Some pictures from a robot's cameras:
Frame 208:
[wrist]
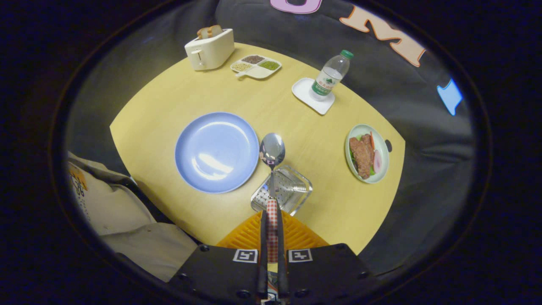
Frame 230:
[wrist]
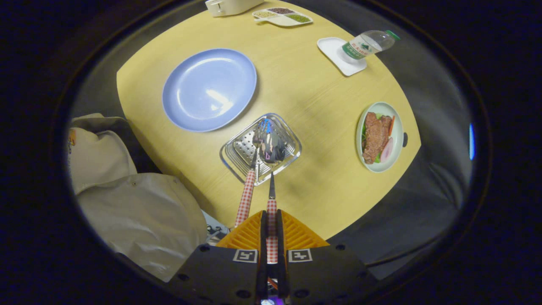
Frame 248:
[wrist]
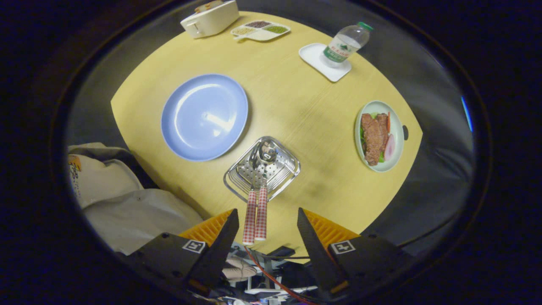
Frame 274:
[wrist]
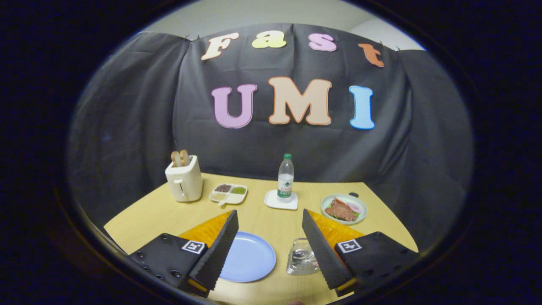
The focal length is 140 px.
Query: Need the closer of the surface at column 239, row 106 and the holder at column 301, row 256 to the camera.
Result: holder at column 301, row 256
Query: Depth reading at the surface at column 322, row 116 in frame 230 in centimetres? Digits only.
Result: 27.4
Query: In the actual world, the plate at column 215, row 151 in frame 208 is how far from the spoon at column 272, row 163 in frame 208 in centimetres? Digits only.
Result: 18.6
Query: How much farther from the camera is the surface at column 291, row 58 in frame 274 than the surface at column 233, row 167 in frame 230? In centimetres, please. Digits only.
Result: 22.4
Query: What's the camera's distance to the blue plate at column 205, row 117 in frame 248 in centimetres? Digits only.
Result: 27.0
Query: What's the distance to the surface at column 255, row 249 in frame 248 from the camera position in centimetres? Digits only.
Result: 33.0
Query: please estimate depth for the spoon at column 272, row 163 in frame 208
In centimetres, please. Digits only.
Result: 19.9
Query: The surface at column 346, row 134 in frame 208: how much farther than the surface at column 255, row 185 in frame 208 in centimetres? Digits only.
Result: 5.7
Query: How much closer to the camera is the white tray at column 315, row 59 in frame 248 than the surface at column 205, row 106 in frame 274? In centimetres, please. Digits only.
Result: 42.1
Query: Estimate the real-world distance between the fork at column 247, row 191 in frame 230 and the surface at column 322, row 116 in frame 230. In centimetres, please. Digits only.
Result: 23.1
